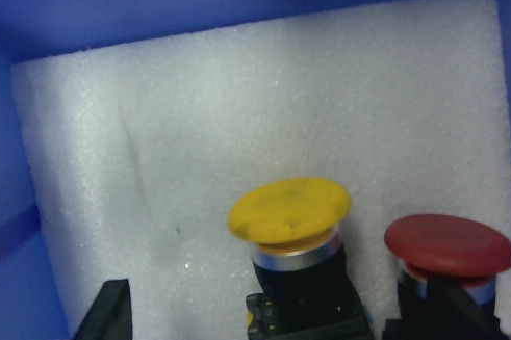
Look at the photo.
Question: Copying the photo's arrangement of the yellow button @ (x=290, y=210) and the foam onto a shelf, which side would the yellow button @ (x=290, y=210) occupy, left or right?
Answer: left

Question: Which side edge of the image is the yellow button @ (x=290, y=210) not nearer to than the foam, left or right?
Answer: right

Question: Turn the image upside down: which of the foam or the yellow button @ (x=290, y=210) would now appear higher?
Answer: the yellow button

